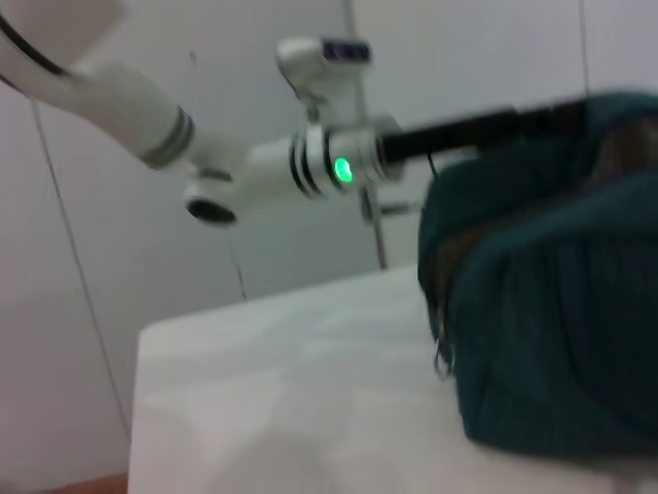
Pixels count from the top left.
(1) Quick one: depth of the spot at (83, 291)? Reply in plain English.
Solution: Looking through the camera, the spot at (83, 291) is about 1.558 m away.
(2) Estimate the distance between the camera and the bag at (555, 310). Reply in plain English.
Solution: From where the picture was taken, the bag at (555, 310) is about 0.335 m away.
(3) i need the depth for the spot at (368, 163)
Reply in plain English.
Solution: The z-distance from the camera to the spot at (368, 163) is 0.504 m.
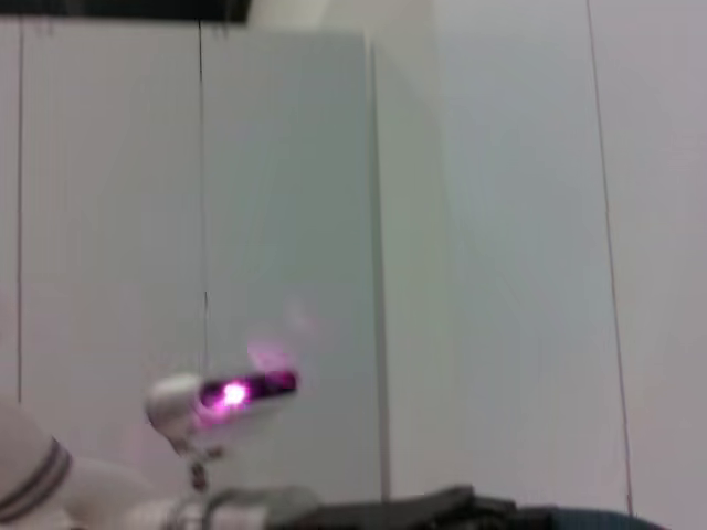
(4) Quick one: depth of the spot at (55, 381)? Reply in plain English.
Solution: Looking through the camera, the spot at (55, 381) is about 1.287 m away.
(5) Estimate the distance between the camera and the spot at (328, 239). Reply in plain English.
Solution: From where the picture was taken, the spot at (328, 239) is about 1.323 m away.
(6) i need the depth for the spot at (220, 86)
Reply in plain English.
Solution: The z-distance from the camera to the spot at (220, 86) is 1.316 m.
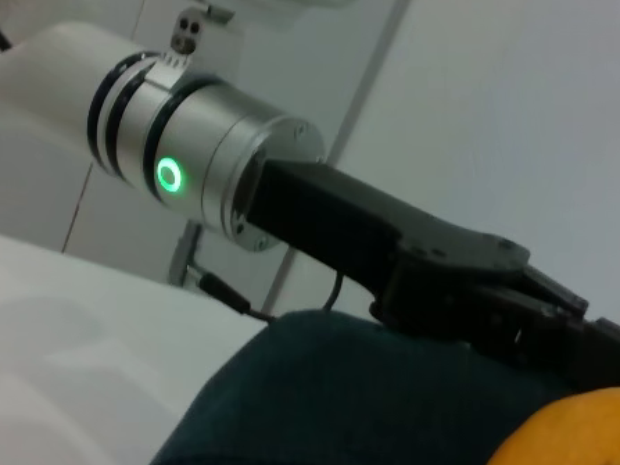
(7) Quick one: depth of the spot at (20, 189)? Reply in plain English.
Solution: Looking through the camera, the spot at (20, 189) is about 1.449 m away.
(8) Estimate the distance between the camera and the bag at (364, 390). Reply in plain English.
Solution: From where the picture was taken, the bag at (364, 390) is about 0.256 m away.
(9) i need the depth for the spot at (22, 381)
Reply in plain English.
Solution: The z-distance from the camera to the spot at (22, 381) is 0.508 m.
